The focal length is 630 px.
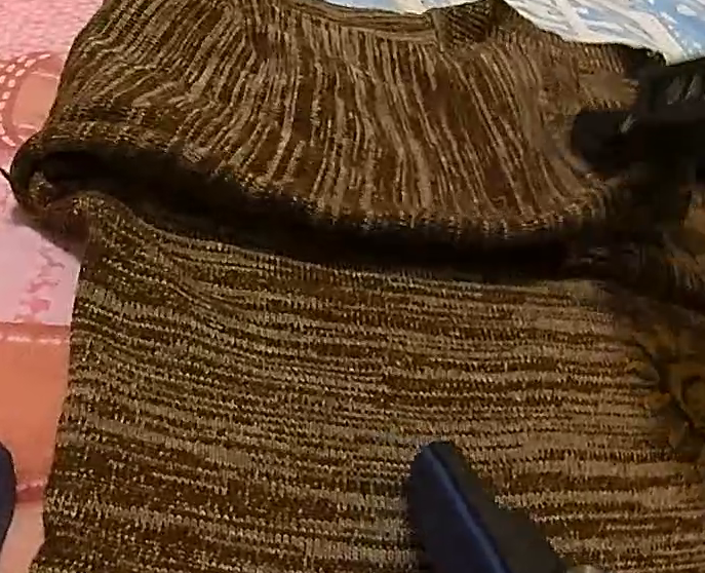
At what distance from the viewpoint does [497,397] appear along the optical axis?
0.14m

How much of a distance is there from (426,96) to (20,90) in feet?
0.45

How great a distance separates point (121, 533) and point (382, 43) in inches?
8.06

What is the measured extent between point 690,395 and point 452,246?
3.09 inches

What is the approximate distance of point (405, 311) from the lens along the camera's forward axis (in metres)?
0.15

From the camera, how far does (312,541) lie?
0.10 meters

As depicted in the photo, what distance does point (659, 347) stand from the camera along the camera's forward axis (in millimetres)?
163

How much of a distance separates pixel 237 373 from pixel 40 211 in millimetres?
62

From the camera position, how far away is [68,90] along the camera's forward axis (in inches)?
5.78

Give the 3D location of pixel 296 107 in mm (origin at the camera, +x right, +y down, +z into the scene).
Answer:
(-15, -52, 180)

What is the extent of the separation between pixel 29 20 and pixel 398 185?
15.9 cm

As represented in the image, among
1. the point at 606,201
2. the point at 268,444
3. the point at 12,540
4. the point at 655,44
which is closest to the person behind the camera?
the point at 12,540

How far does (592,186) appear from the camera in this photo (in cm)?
18.0

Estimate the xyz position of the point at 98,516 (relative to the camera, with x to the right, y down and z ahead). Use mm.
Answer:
(-41, 39, 94)

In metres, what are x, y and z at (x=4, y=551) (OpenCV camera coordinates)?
(-0.055, 0.045, 0.086)

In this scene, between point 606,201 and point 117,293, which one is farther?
point 606,201

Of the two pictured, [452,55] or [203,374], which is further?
[452,55]

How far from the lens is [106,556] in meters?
0.09

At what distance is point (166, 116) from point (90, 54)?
0.04 m

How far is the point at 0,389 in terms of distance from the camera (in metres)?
0.11

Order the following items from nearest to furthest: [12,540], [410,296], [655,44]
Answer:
1. [12,540]
2. [410,296]
3. [655,44]

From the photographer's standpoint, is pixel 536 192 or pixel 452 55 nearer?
pixel 536 192

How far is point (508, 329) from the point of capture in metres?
0.15
